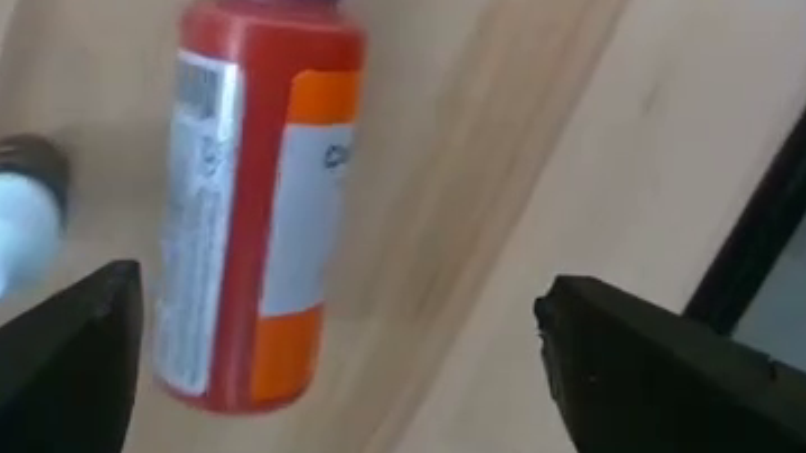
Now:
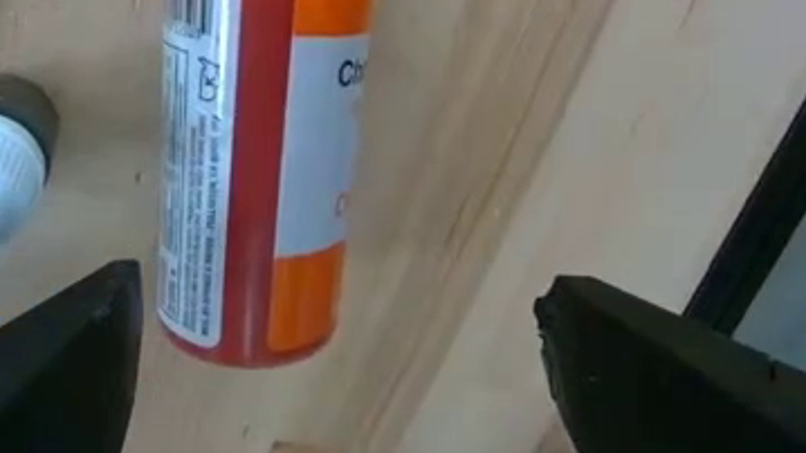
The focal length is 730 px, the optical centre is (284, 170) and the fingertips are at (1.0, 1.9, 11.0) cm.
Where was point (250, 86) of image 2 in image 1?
[246, 164]
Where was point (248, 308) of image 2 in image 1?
[233, 359]
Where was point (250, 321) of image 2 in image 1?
[234, 372]
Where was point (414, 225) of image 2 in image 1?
[388, 294]
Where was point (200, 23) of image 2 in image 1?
[206, 107]
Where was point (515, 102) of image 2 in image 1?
[486, 185]
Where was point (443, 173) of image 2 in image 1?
[417, 249]
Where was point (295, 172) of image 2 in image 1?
[282, 242]
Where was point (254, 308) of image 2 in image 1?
[239, 360]
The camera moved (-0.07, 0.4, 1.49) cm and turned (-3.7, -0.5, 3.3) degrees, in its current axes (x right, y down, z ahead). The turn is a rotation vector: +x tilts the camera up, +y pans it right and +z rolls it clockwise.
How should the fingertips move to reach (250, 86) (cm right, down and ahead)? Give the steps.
Match in image 1: (246, 164)
Lens distortion: small
With the camera's turn undone = (246, 164) rotated by (3.7, 0.5, -3.3) degrees = (251, 119)
Disparity in y = 119 - 86 = 33 px
Pixels from centre = 119 - 170 = -51 px
Depth = (focal length * move down - pixels from centre * move ahead) / disparity = (730 * 0.4 - (-51) * 1.49) / 33 = (292 - (-75.99)) / 33 = 367.99 / 33 = 11.2 cm
Right of the camera = (x - centre x) * depth / focal length = (250 - 284) * 11.2 / 730 = -0.5 cm
Down from the camera = (y - centre y) * depth / focal length = (86 - 170) * 11.2 / 730 = -1.3 cm
From the fingertips = (right, down, depth) - fingertips = (-0.5, -1.3, 11.2) - (1.0, 1.9, 11.0) = (-1.5, -3.2, 0.2) cm
Between the fingers? no
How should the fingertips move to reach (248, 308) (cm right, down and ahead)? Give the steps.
Match in image 1: (233, 359)
Lens distortion: small
With the camera's turn undone = (233, 359) rotated by (3.7, 0.5, -3.3) degrees = (250, 312)
Disparity in y = 312 - 308 = 4 px, too small to triangulate
Depth: about 12.1 cm
Right of the camera = (x - centre x) * depth / focal length = (248 - 284) * 12.1 / 730 = -0.6 cm
Down from the camera = (y - centre y) * depth / focal length = (308 - 170) * 12.1 / 730 = 2.3 cm
From the fingertips = (right, down, depth) - fingertips = (-0.6, 2.3, 12.1) - (1.0, 1.9, 11.0) = (-1.6, 0.4, 1.1) cm
Between the fingers? maybe
